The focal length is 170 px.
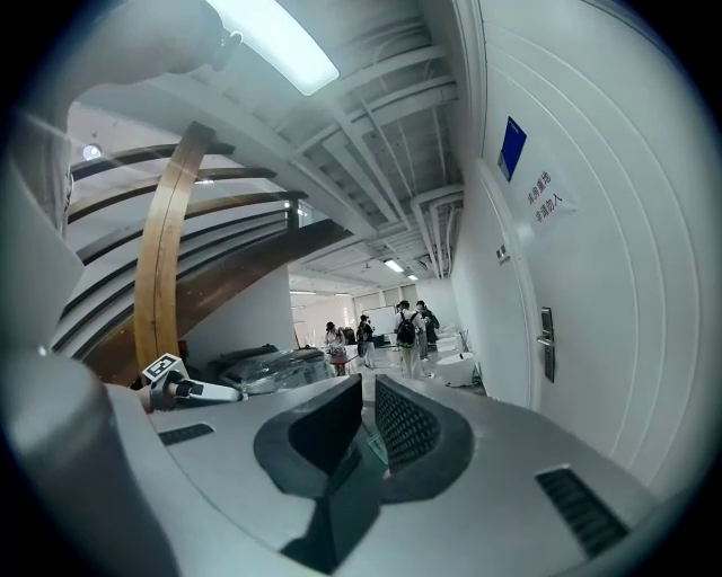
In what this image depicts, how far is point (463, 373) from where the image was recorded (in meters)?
2.56

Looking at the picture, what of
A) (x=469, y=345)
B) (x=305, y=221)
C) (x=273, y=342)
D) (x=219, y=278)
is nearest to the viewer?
(x=219, y=278)

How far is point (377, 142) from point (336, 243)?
1.50m

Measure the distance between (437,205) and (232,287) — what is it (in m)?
1.84

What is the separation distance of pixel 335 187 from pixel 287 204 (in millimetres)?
2060

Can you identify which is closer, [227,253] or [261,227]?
[227,253]

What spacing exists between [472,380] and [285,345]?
3.18m

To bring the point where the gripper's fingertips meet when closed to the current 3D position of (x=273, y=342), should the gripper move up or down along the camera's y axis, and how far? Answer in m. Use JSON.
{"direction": "down", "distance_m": 0.655}

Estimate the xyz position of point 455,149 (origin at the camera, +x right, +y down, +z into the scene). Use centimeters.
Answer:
(73.9, -118.6, 105.6)

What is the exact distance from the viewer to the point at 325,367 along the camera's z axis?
1181 mm

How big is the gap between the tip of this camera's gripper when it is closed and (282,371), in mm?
997

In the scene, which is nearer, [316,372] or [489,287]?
[316,372]

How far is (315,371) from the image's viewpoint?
1075mm

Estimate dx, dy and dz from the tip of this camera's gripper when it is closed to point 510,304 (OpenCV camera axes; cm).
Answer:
(98.4, 2.8, 83.5)

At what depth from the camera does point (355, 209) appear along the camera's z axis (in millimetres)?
1796

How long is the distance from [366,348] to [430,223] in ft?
11.84

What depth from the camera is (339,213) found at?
5.562ft

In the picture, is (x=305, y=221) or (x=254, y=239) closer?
(x=254, y=239)

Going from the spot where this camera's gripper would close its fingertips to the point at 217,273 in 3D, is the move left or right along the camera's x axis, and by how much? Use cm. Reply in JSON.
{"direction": "left", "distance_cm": 71.6}

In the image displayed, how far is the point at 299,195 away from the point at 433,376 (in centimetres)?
384.2

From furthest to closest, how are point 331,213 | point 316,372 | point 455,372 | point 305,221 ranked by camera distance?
point 305,221 → point 455,372 → point 331,213 → point 316,372

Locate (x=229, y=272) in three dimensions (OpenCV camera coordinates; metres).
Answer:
(-0.694, -0.106, 0.732)

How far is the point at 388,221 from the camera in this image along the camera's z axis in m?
2.11

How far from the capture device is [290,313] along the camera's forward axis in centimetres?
265.3

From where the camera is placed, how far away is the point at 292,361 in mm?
973

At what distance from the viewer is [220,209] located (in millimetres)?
646

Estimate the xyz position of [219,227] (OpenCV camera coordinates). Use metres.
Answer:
(-1.909, -0.863, 1.740)
